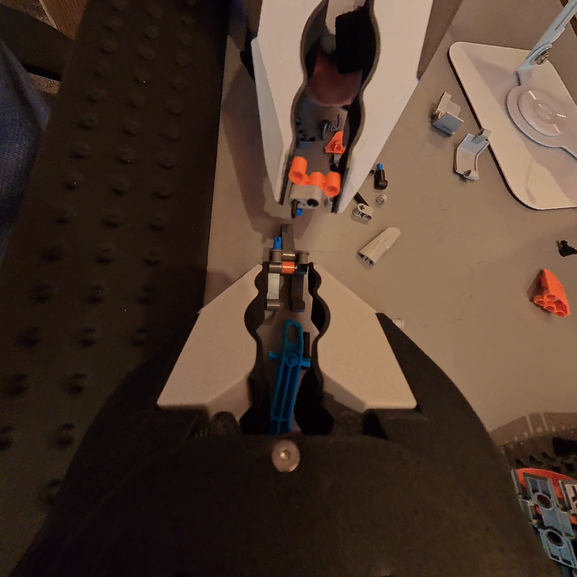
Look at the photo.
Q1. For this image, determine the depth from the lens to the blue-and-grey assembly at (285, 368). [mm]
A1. 146mm

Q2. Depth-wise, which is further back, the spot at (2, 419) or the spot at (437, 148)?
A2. the spot at (437, 148)

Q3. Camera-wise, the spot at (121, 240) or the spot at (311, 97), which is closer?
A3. the spot at (121, 240)

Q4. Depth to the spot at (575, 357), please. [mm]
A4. 203mm

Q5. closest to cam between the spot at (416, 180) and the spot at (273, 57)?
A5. the spot at (273, 57)

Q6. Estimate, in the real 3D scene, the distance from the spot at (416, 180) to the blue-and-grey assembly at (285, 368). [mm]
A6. 203mm

